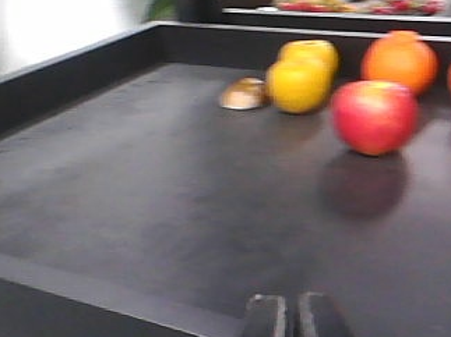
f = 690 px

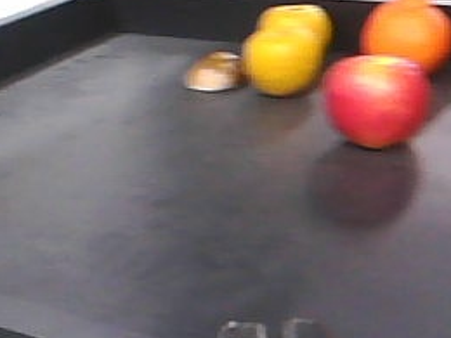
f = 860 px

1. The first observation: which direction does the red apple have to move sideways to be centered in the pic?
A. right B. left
B.
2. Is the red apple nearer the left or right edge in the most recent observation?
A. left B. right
B.
